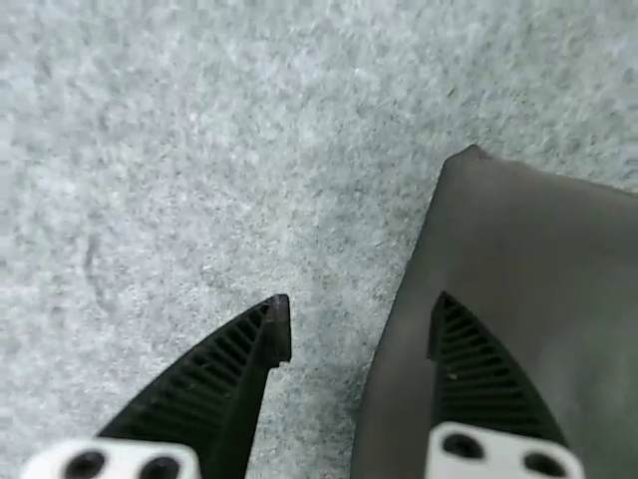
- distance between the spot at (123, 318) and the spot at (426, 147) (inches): 4.6
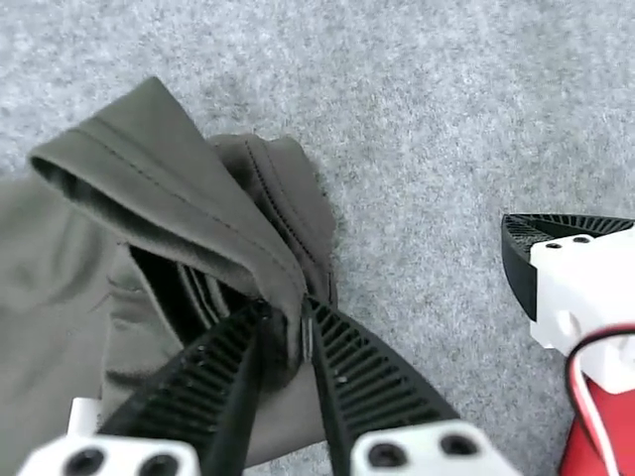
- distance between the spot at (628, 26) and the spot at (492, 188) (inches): 6.2
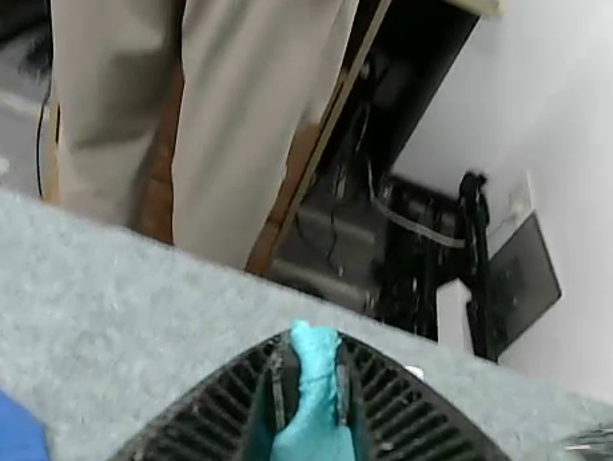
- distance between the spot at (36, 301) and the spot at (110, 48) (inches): 15.0
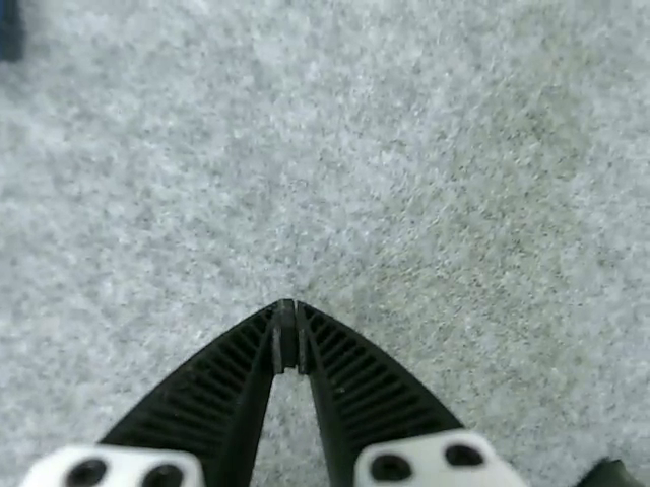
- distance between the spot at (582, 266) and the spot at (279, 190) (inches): 3.9
